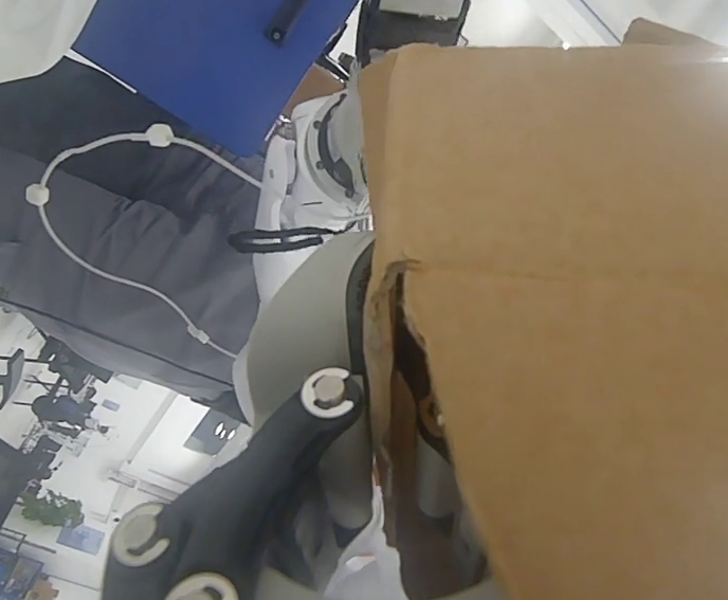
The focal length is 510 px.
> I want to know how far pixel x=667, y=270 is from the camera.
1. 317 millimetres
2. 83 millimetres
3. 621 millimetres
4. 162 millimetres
2
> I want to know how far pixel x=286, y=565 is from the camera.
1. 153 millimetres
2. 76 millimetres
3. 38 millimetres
2
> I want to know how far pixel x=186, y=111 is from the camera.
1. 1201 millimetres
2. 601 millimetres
2
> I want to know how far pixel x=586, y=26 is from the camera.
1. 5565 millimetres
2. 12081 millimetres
1
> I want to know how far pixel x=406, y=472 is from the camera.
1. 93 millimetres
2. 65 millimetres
1
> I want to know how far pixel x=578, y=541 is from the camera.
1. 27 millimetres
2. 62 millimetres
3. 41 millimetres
2
